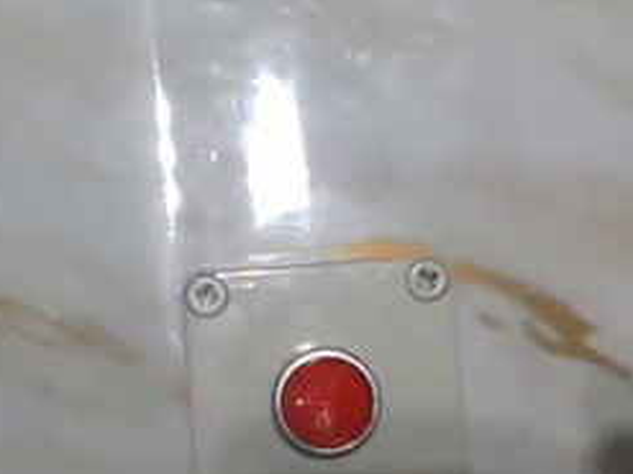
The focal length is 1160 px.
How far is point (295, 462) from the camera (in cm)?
30.7
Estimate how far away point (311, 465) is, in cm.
30.7
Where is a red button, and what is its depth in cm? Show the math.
Pixel: (329, 390)
Edges: (328, 352), (328, 454)
Size in pixels = 454 - 352 = 102 px
True size ≈ 2.7 cm
Distance = focal length × true size / size in pixels = 1160 × 2.7 / 102 = 30.7 cm
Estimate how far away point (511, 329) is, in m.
0.396
